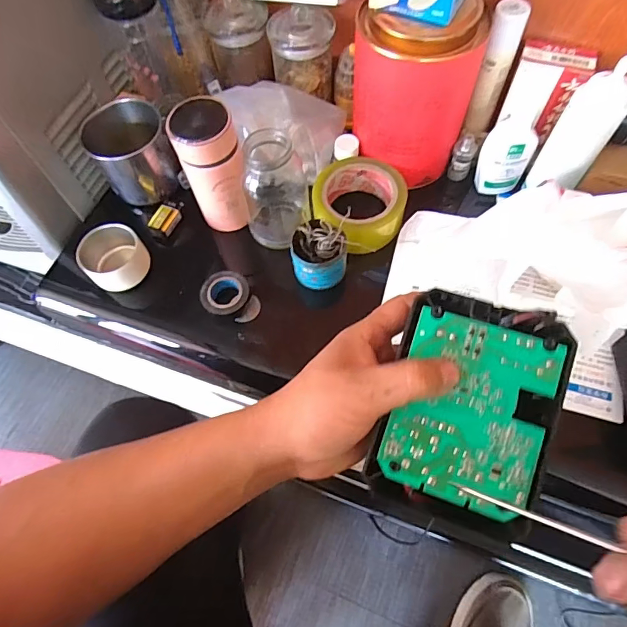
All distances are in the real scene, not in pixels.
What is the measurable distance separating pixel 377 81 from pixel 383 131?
5.3 centimetres

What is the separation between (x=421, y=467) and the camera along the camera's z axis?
0.248m

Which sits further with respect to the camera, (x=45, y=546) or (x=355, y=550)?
(x=355, y=550)

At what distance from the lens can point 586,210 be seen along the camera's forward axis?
0.387 meters

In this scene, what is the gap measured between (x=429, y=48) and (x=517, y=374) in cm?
33.3

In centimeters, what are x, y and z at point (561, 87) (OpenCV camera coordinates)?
(26.2, -23.9, 45.9)

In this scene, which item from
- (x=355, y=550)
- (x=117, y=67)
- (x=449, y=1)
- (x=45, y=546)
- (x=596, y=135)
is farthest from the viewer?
(x=355, y=550)

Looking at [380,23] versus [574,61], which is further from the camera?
[574,61]

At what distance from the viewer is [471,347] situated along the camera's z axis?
0.254m

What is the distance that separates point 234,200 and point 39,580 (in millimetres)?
381

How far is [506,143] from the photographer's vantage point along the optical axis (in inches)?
18.50

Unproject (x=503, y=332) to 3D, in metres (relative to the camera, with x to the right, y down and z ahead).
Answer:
(0.111, 0.011, 0.253)

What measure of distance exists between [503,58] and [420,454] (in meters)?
0.430

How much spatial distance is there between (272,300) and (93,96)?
0.338 metres

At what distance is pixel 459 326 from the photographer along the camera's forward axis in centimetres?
25.8

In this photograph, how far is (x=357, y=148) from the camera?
51.5 cm

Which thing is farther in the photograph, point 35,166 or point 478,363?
point 35,166

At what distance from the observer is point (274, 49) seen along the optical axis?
50.9 cm

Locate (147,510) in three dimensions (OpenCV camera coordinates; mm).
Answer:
(-97, 115, 253)

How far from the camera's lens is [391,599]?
2.260ft

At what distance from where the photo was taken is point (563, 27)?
17.54 inches

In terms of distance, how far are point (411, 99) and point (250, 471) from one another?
389 mm

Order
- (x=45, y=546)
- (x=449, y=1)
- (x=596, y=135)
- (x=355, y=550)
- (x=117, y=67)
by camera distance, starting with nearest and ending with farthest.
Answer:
(x=45, y=546) → (x=449, y=1) → (x=596, y=135) → (x=117, y=67) → (x=355, y=550)
